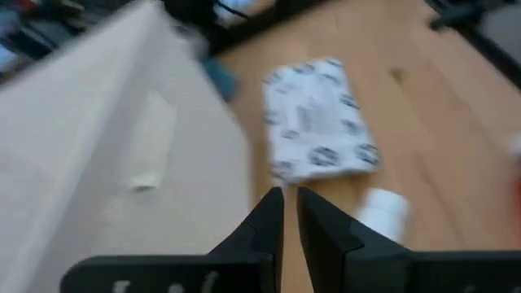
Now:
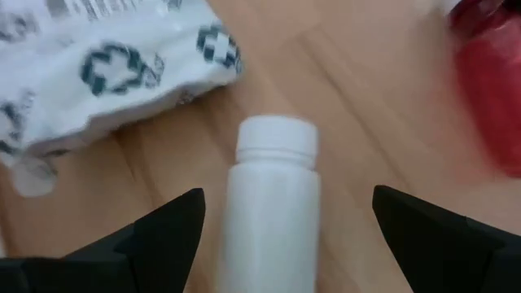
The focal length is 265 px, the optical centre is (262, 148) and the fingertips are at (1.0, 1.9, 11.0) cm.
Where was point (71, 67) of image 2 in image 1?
[307, 152]
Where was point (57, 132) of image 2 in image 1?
[300, 175]
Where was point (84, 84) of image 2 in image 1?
[311, 160]
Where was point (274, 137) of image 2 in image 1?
[384, 199]
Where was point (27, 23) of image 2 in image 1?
[296, 133]
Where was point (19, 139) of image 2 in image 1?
[288, 175]
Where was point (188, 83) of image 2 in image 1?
[352, 168]
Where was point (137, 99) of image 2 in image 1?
[330, 170]
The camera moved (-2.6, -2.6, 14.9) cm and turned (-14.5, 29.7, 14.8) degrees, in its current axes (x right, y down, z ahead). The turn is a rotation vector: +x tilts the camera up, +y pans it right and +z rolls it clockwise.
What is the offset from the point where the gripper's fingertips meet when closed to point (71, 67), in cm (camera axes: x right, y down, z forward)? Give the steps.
In image 1: (307, 152)
Lens distortion: small
Without the rotation = (307, 152) rotated by (14.5, -29.7, -14.8) degrees = (155, 88)
Disparity in x = 155 - 71 = 84 px
Pixels from centre = 155 - 262 = -107 px
Depth = (focal length × move right - pixels from centre × move ahead) / disparity = (265 × (-2.6) - (-107) × 14.9) / 84 = (-689 - (-1594.3)) / 84 = 905.3 / 84 = 10.8 cm
Right of the camera ≈ -8.0 cm
Down from the camera ≈ -3.3 cm
From the fingertips = (right, down, depth) - fingertips = (-8.0, -3.3, 10.8) - (1.0, 1.9, 11.0) = (-9.0, -5.2, -0.2) cm
If I closed now, would that point be between the fingertips? no
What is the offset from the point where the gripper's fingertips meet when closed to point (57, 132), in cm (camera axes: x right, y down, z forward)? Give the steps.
In image 1: (300, 175)
Lens distortion: small
Without the rotation = (300, 175) rotated by (14.5, -29.7, -14.8) degrees = (155, 114)
Disparity in x = 155 - 57 = 98 px
Pixels from centre = 155 - 262 = -107 px
Depth = (focal length × move right - pixels from centre × move ahead) / disparity = (265 × (-2.6) - (-107) × 14.9) / 98 = (-689 - (-1594.3)) / 98 = 905.3 / 98 = 9.2 cm
Right of the camera = (x - centre x) × depth / focal length = (57 - 262) × 9.2 / 265 = -7.1 cm
Down from the camera = (y - centre y) × depth / focal length = (132 - 148) × 9.2 / 265 = -0.6 cm
From the fingertips = (right, down, depth) - fingertips = (-7.1, -0.6, 9.2) - (1.0, 1.9, 11.0) = (-8.1, -2.5, -1.8) cm
If I closed now, would that point be between the fingertips? no
